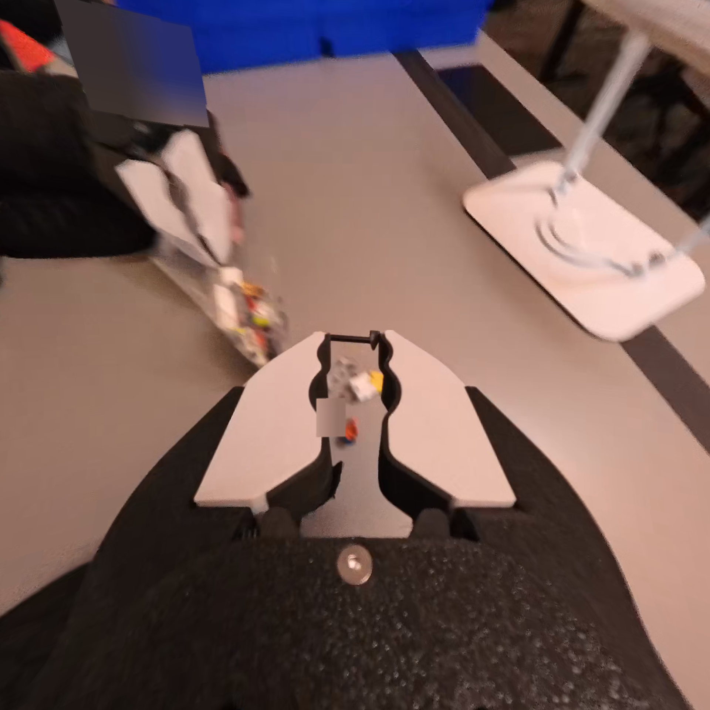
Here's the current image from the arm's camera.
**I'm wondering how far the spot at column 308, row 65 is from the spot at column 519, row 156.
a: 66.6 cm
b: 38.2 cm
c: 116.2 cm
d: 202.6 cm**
b

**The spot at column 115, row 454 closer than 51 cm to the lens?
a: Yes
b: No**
a

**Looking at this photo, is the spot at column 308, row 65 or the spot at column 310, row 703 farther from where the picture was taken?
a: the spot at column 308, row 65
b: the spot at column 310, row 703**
a

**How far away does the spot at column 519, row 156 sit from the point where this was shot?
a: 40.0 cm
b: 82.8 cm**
a

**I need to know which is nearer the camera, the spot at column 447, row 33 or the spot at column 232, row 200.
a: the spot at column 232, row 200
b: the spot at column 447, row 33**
a

